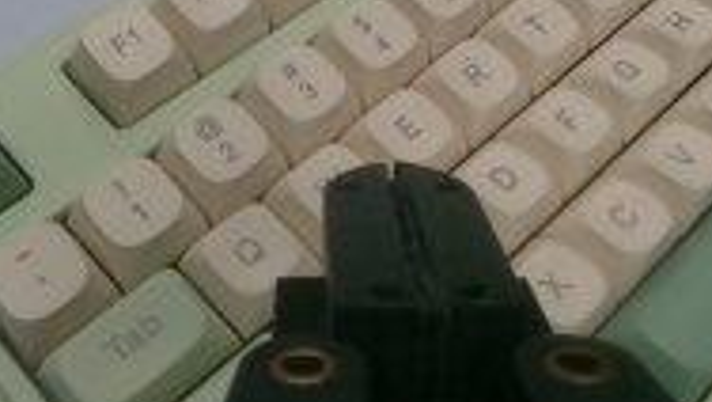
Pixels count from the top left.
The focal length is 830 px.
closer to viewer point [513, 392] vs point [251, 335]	point [513, 392]
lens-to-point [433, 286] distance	8 centimeters
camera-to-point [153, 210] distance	13 centimeters
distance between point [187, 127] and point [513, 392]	9 centimeters
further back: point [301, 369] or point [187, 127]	point [187, 127]
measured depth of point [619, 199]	15 centimeters
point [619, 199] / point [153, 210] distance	8 centimeters
